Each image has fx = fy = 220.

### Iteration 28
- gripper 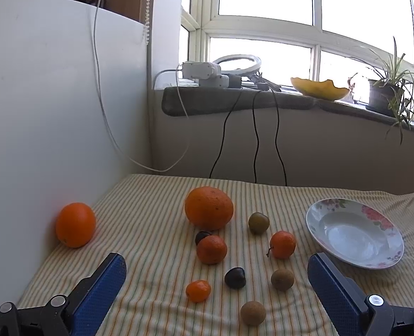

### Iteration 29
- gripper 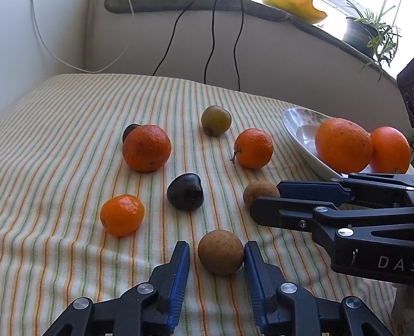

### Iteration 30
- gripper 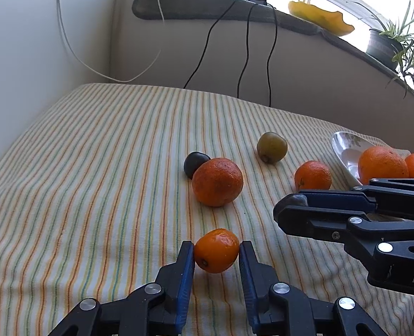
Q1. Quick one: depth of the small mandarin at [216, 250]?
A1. ~4.1 inches

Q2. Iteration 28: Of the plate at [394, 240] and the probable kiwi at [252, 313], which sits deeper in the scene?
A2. the plate

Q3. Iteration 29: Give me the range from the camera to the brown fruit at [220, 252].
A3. ~4.2 inches

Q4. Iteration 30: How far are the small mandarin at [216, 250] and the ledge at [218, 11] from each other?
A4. ~18.4 inches

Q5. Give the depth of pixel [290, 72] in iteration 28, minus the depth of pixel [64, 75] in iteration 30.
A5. 36.3 inches

